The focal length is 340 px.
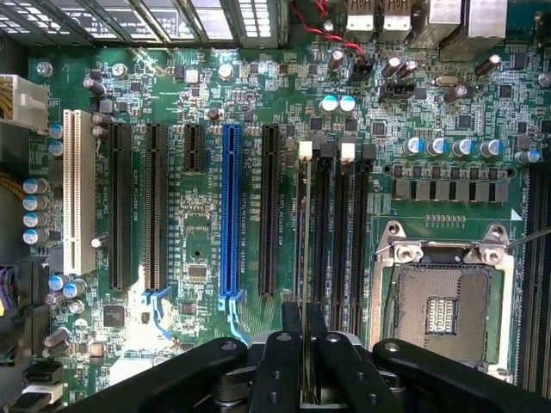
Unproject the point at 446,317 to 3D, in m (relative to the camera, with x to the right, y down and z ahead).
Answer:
(0.094, 0.058, 0.184)

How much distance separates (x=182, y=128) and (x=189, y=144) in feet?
0.049

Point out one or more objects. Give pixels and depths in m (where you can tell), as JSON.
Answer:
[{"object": "motherboard", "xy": [207, 129], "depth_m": 0.185}, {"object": "ram", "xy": [306, 283]}]

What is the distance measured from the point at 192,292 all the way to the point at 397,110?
0.150 metres

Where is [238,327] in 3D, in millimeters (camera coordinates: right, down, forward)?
(-21, 66, 190)

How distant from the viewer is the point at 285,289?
18.8cm

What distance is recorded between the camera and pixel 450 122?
0.180 metres

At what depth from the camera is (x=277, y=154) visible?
0.577 ft

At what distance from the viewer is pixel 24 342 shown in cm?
17.3

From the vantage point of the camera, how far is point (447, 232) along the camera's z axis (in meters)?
0.183

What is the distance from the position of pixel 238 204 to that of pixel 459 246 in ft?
0.397

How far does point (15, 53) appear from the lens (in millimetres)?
181

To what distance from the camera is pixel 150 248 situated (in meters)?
0.182

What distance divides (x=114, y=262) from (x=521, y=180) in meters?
0.224

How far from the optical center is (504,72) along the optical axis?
0.586ft
